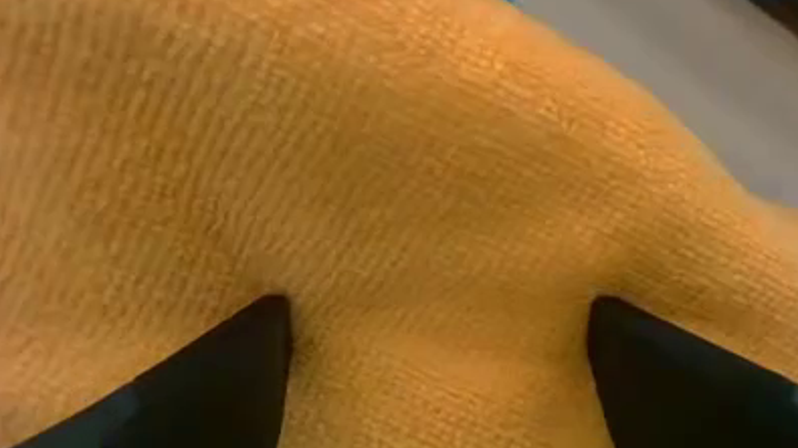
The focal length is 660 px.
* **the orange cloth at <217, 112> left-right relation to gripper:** left
